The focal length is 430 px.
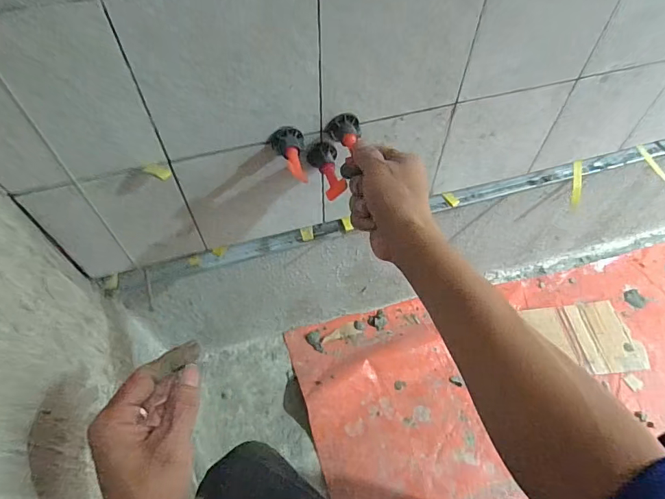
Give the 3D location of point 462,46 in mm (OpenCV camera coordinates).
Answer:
(123, -192, 402)

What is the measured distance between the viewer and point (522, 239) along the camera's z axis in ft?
2.729

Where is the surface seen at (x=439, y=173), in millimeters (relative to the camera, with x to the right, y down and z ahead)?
(136, -97, 543)

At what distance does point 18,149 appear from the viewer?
352 millimetres

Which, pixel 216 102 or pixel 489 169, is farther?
pixel 489 169

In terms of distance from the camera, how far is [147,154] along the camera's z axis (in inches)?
15.31

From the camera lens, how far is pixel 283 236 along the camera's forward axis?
583mm

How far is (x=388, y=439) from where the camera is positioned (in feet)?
2.490

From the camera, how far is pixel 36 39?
0.959ft

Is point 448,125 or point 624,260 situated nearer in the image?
point 448,125

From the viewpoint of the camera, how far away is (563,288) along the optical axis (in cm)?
94.5

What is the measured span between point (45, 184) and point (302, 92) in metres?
0.247

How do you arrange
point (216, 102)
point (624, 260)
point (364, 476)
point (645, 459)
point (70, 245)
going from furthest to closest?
point (624, 260), point (364, 476), point (70, 245), point (216, 102), point (645, 459)

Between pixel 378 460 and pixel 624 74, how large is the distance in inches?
26.40

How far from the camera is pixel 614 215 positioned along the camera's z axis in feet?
2.913

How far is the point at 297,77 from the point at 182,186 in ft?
0.531

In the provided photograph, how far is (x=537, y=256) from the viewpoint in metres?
0.933

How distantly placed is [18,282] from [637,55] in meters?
0.671

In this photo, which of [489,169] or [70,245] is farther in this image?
[489,169]

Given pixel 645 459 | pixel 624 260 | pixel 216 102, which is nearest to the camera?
pixel 645 459

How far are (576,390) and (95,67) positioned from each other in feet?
1.304

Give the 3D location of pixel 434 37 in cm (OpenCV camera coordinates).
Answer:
(9.2, -19.2, 38.5)

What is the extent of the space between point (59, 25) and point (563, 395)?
40.6 cm
